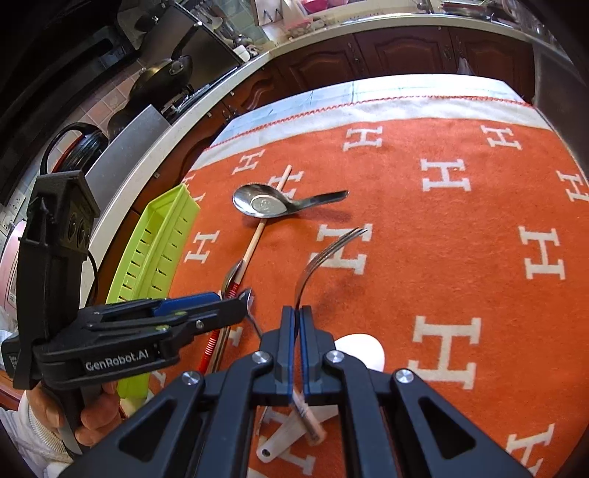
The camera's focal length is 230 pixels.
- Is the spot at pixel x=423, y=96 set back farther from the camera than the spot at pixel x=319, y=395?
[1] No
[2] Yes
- 2
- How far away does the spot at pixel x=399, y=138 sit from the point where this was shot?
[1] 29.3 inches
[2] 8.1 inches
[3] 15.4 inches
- 2
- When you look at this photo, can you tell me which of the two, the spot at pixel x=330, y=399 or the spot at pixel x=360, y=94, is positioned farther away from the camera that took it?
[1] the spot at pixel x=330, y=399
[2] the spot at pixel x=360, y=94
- 2
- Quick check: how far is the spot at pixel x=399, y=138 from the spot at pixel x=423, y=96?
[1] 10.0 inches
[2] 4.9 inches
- 2
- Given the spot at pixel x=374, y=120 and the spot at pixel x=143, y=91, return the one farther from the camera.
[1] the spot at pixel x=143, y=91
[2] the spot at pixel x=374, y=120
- 1
